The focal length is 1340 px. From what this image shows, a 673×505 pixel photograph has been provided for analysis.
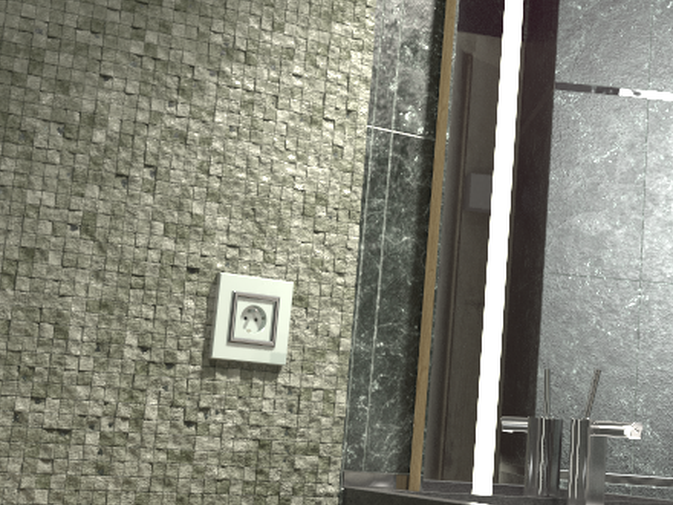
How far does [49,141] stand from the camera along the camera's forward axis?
195cm

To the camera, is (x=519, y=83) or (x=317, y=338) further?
(x=519, y=83)

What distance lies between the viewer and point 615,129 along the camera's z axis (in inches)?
94.1

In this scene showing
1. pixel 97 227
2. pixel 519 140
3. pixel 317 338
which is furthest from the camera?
pixel 519 140

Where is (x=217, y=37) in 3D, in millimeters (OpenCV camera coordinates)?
(-183, -335, 2088)

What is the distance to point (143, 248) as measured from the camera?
2.01 metres

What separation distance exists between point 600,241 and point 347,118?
0.52 meters

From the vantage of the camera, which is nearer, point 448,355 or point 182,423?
point 182,423

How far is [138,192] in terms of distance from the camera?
2.01 metres

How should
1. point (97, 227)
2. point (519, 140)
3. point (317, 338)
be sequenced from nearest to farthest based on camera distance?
point (97, 227) → point (317, 338) → point (519, 140)

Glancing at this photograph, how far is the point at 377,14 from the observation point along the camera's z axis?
2227mm

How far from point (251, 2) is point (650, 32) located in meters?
0.80

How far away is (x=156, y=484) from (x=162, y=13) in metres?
0.70

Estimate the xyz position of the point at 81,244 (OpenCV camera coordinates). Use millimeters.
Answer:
(-361, -14, 1965)

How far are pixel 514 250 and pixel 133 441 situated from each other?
708 millimetres

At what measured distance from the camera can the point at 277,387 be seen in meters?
2.09

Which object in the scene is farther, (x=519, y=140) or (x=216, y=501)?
(x=519, y=140)

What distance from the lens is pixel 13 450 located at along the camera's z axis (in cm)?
190

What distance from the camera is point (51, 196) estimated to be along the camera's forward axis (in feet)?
6.40

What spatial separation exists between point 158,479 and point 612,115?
3.37 ft

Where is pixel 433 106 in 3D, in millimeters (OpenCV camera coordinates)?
(166, -249, 2265)

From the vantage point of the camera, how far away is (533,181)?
2.29 m

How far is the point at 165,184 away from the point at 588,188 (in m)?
0.77
